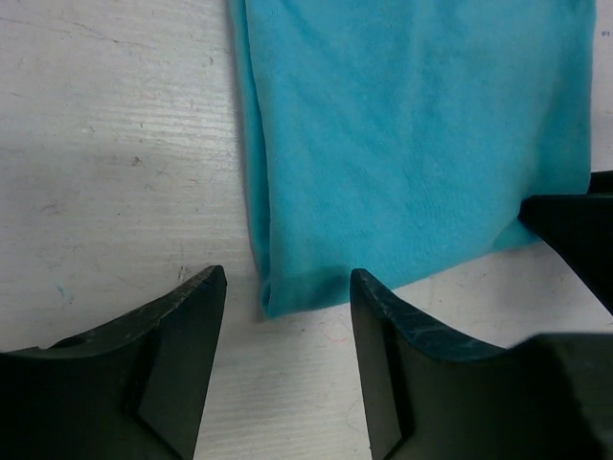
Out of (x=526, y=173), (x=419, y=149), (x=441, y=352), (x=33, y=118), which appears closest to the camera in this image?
(x=441, y=352)

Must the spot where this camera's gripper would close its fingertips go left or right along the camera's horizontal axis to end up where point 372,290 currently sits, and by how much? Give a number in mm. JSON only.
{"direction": "right", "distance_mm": 28}

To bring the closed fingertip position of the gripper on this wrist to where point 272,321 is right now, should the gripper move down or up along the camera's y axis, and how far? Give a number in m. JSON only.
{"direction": "down", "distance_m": 0.022}

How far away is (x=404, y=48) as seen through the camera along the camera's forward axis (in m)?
0.159

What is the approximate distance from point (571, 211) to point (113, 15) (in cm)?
20.9

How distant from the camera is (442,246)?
0.181m

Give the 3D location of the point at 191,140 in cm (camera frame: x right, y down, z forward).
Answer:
(-4.0, -3.5, 14.0)

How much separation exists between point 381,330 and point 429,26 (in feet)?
0.459

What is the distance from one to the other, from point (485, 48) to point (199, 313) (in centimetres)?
17.5

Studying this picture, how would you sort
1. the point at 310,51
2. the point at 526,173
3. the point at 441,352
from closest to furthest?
1. the point at 441,352
2. the point at 310,51
3. the point at 526,173

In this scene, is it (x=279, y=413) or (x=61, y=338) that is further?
(x=279, y=413)

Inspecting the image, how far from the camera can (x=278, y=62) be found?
0.140 m

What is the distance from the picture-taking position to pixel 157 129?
0.135 metres

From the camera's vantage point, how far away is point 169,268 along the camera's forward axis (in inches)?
5.69

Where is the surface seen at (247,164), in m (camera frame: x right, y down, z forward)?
(-0.020, -0.027, 0.146)

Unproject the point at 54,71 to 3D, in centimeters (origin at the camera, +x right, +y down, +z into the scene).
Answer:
(-8.0, -5.3, 12.1)

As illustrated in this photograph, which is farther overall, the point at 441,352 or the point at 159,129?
the point at 159,129

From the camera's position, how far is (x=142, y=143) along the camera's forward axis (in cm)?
13.4

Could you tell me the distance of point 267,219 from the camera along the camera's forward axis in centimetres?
15.2

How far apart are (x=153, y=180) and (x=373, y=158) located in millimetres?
90

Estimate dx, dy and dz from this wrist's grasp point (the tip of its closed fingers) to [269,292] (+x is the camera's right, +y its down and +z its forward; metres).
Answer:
(-0.007, 0.008, 0.006)

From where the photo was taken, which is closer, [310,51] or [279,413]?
[310,51]

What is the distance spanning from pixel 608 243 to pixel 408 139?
0.104 metres

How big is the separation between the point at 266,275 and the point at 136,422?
0.087 meters

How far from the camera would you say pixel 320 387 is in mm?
181

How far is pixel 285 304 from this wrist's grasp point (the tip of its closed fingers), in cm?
1.5

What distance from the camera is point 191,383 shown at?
4.26 inches
